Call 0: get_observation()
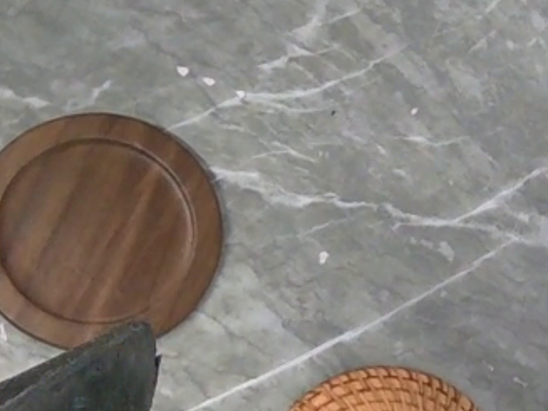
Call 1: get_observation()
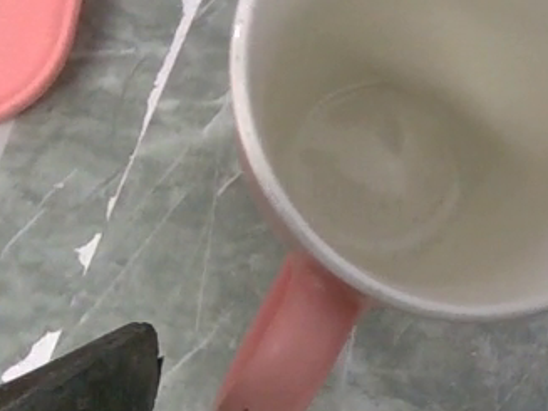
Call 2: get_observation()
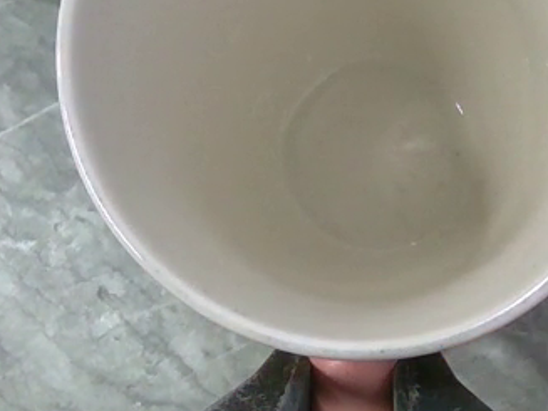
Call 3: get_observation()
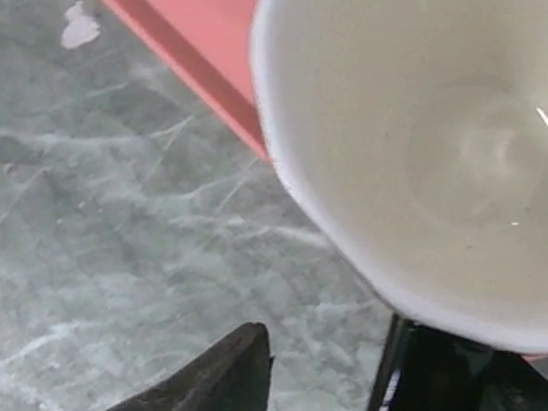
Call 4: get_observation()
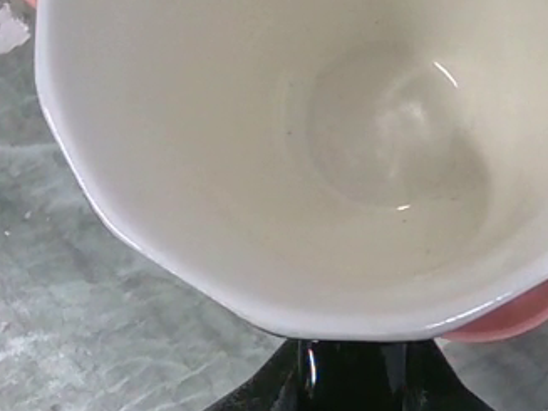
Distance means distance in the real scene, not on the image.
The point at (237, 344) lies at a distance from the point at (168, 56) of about 0.112 m.
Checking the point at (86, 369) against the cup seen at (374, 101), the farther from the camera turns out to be the point at (86, 369).
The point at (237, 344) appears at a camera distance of 0.209 m.
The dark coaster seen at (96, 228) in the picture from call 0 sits 0.287 m from the camera.
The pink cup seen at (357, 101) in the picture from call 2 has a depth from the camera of 0.198 m.
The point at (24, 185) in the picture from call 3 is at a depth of 0.229 m.
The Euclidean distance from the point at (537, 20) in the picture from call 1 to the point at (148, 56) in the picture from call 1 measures 0.118 m.
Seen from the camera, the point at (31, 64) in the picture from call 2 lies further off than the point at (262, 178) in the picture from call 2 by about 0.087 m.
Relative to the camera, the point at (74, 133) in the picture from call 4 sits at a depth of 0.097 m.
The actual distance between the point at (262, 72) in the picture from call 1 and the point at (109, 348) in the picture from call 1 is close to 0.057 m.
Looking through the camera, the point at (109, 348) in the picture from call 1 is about 0.130 m away.
